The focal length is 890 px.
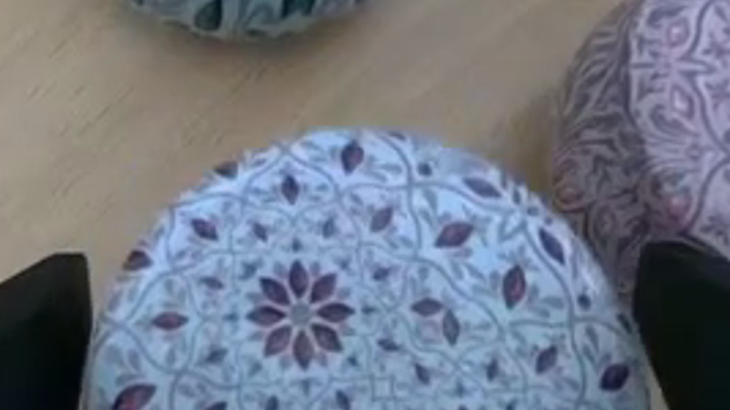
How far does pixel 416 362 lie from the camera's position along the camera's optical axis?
9.8cm

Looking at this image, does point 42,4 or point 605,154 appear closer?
point 605,154

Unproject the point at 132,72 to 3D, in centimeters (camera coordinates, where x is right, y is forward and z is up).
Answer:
(-4.0, 14.8, 2.3)

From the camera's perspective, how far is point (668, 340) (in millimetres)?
105

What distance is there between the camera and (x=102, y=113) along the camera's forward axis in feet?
0.476

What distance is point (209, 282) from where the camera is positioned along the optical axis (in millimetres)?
98

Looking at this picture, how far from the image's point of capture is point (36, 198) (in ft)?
0.454

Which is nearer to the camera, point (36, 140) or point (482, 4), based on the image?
point (36, 140)

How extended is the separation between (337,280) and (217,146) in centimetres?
5.5

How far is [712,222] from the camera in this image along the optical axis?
0.116m

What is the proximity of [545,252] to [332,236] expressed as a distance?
0.080 ft

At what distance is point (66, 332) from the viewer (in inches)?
3.78

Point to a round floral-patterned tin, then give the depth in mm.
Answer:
(365, 348), 98 mm

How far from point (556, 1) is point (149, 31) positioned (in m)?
0.077

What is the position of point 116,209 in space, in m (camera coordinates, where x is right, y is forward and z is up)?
(-0.040, 0.141, -0.001)

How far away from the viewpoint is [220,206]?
10.1 cm

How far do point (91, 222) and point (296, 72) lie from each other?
4.4cm

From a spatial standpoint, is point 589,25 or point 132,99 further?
point 589,25
